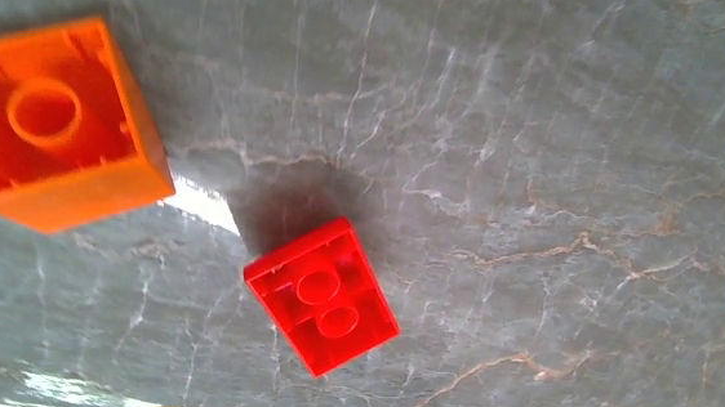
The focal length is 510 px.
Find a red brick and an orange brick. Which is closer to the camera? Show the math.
Red brick: at (320, 298), depth ~ 14.7 cm
Orange brick: at (59, 123), depth ~ 10.4 cm
Depths: 10.4 < 14.7
Answer: orange brick
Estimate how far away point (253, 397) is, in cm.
19.0
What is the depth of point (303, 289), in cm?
14.4
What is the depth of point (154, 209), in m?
0.14
